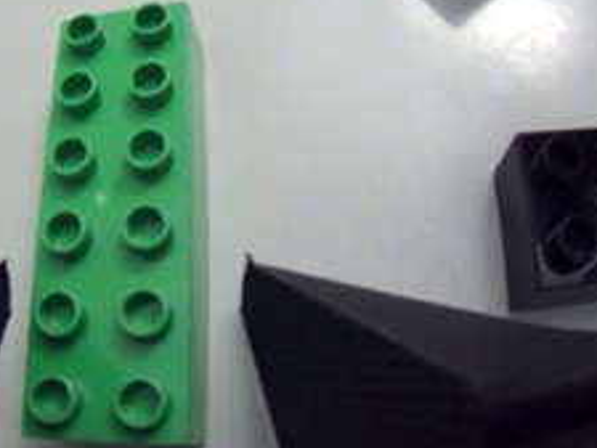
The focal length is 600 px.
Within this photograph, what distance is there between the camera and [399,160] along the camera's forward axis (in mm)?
134

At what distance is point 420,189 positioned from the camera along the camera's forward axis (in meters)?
0.132

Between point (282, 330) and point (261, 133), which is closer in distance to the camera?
point (282, 330)

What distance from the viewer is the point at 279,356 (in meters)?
0.095

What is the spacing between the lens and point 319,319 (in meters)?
0.080

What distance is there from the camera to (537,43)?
14.3 centimetres

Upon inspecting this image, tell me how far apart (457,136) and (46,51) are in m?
0.110

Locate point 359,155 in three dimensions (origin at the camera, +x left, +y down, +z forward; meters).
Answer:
(-0.014, -0.015, 0.135)

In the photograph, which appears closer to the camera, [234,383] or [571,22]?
[234,383]

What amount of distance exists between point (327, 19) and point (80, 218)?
81mm

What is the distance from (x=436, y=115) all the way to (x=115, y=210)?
7.6 cm

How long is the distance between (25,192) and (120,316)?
55mm

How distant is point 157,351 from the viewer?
0.334ft

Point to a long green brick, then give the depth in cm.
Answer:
(115, 218), 11.0 cm

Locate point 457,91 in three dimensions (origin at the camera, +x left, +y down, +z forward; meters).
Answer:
(-0.039, -0.030, 0.139)

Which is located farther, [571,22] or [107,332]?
[571,22]

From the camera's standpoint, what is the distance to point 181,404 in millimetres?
100

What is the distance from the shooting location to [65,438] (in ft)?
0.316
